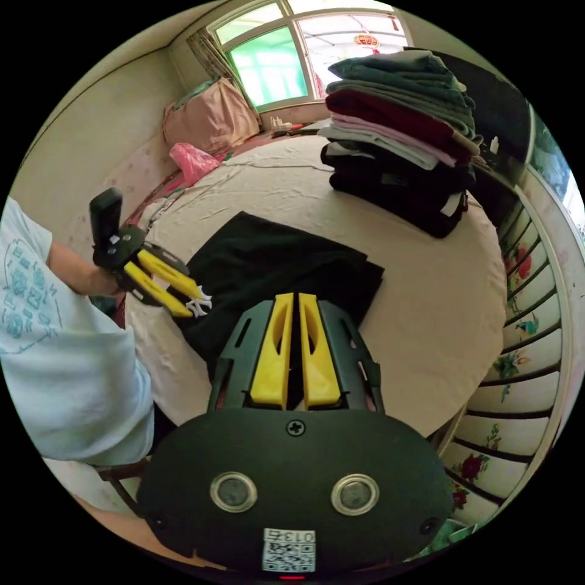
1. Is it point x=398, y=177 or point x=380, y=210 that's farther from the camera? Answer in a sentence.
It would be point x=380, y=210.
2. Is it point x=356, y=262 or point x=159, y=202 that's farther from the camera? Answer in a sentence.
It would be point x=159, y=202.
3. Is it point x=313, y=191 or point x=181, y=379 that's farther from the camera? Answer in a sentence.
It would be point x=313, y=191.
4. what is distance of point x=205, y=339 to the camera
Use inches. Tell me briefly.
10.5 inches from the camera.
